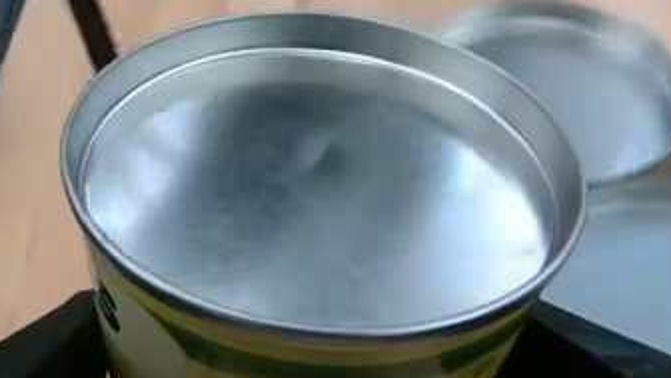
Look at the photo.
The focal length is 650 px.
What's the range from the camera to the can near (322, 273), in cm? 7.9 cm, roughly.
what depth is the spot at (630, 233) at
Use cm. Maybe 14.8 cm.
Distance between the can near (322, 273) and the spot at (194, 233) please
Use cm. I get 1.7 cm.
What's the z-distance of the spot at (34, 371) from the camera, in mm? The depth is 71 mm.
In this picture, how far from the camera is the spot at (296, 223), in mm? 85 mm, roughly.
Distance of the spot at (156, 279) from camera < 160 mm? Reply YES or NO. YES.
